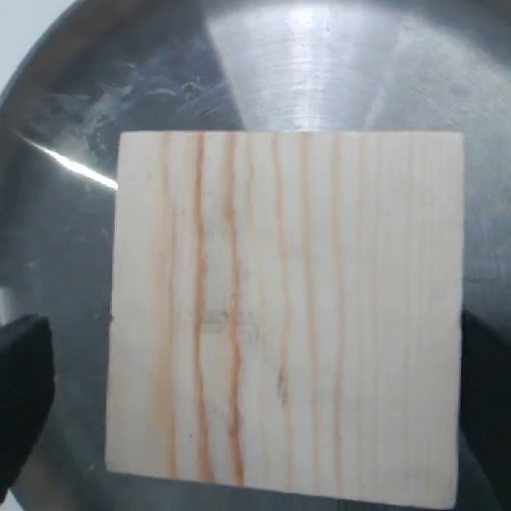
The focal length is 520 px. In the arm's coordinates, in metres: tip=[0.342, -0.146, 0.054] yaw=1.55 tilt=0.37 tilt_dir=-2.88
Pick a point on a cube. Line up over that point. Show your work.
Cube: at (291, 299)
Where the gripper would land: (253, 371)
Offset right in the picture ~ 0.009 m
Offset up in the picture ~ 0.017 m
Picture right, in the arm's axes = (cos(yaw), sin(yaw)) = (cos(1.55), sin(1.55)) = (0.021, 1.000)
Picture up, in the arm's axes = (-sin(yaw), cos(yaw)) = (-1.000, 0.021)
Move = offset right * picture right + offset up * picture up = 0.009 * (0.021, 1.000) + 0.017 * (-1.000, 0.021) = (-0.017, 0.009) m
New position = tip + move = (0.342, -0.146) + (-0.017, 0.009) = (0.325, -0.137) m
Distance to move = sqrt((-0.017)**2 + 0.009**2) = 0.019 m
Lined up before moving (within 0.02 m)? 0.019 < 0.02, so yes
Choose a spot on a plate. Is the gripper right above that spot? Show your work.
Plate: at (333, 64)
Where the gripper would land: (253, 371)
Offset right in the picture ~ 0.022 m
Offset up in the picture ~ 0.093 m
Picture right, in the arm's axes = (cos(yaw), sin(yaw)) = (cos(1.55), sin(1.55)) = (0.021, 1.000)
Picture up, in the arm's axes = (-sin(yaw), cos(yaw)) = (-1.000, 0.021)
Move = offset right * picture right + offset up * picture up = 0.022 * (0.021, 1.000) + 0.093 * (-1.000, 0.021) = (-0.093, 0.024) m
New position = tip + move = (0.342, -0.146) + (-0.093, 0.024) = (0.249, -0.122) m
Distance to move = sqrt((-0.093)**2 + 0.024**2) = 0.096 m
Lined up (within 0.02 m)? 0.096 >= 0.02, so no
